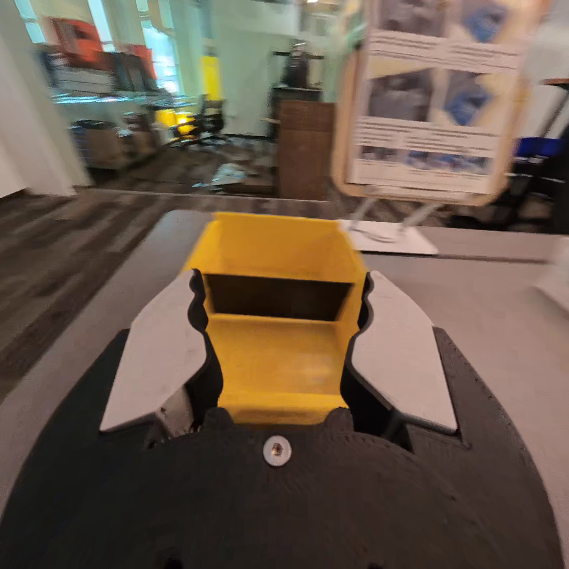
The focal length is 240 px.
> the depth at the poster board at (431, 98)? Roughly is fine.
Close to 42 cm.
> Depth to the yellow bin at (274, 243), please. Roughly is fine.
That's 42 cm.
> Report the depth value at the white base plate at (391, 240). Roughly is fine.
Approximately 58 cm.
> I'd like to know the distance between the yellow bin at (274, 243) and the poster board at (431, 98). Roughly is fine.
Somewhere around 37 cm.
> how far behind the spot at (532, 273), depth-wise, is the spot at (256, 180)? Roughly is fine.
Roughly 240 cm.
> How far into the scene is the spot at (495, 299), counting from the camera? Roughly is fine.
It's roughly 44 cm from the lens.
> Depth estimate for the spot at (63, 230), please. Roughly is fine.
Maybe 195 cm.
